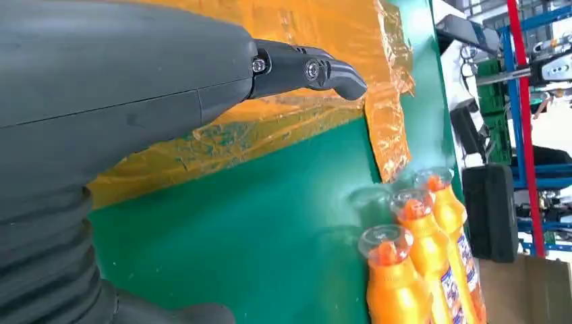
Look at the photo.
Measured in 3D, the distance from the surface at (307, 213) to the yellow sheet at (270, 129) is 9cm.
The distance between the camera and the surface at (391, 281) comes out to 30cm.
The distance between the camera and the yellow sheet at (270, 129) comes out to 25cm.
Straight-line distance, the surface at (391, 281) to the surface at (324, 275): 7cm.
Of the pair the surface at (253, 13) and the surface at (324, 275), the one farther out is the surface at (324, 275).
